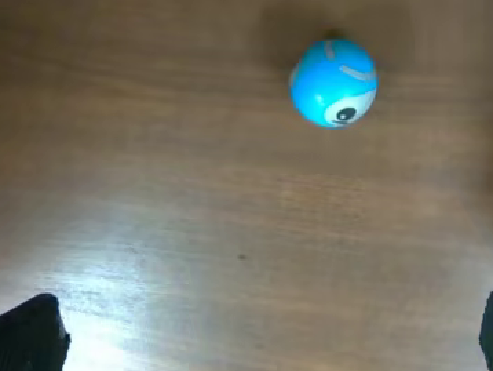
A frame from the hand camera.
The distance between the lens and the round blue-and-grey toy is 286 millimetres.
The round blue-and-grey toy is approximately 55 millimetres in width.
